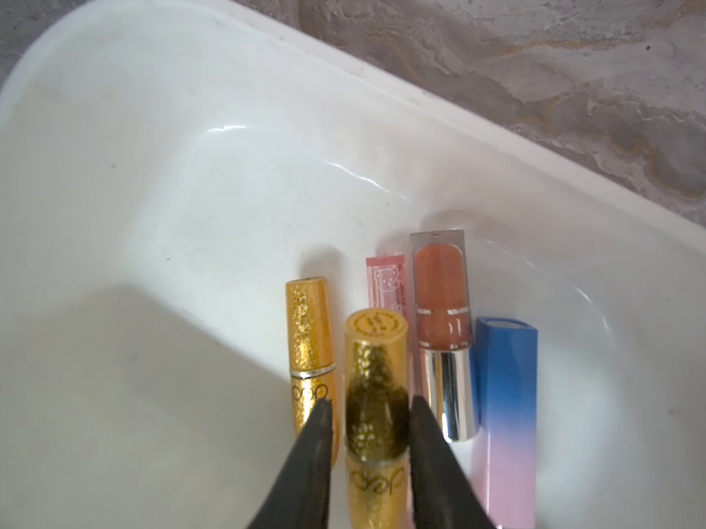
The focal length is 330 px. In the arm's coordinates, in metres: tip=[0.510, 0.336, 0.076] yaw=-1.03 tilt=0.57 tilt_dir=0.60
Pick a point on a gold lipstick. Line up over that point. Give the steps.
Gold lipstick: at (308, 300)
Spot straight below the gripper: (375, 417)
Error right in the picture ≈ -0.028 m
Error up in the picture ≈ 0.027 m
Picture right, in the arm's axes = (cos(yaw), sin(yaw)) = (cos(-1.03), sin(-1.03)) = (0.515, -0.857)
Picture up, in the arm's axes = (-sin(yaw), cos(yaw)) = (0.857, 0.515)
Move = error right * picture right + error up * picture up = -0.028 * (0.515, -0.857) + 0.027 * (0.857, 0.515) = (0.009, 0.038) m
New position = tip + move = (0.510, 0.336) + (0.009, 0.038) = (0.519, 0.374) m
Distance to move = sqrt(0.009^2 + 0.038^2) = 0.039 m
Lined up to begin with (within 0.02 m)? 0.039 >= 0.02, so no
